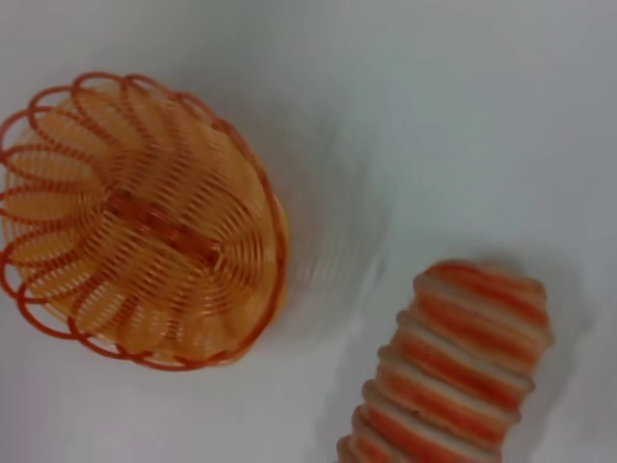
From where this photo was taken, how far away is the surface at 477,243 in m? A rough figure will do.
0.28 m.

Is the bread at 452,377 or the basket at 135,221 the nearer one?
The bread.

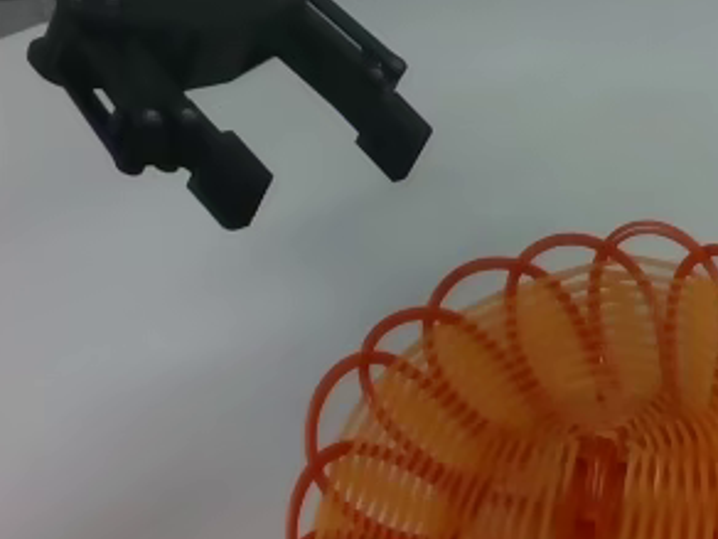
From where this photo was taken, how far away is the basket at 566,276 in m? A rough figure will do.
0.44 m.

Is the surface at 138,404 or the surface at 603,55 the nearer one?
The surface at 138,404.

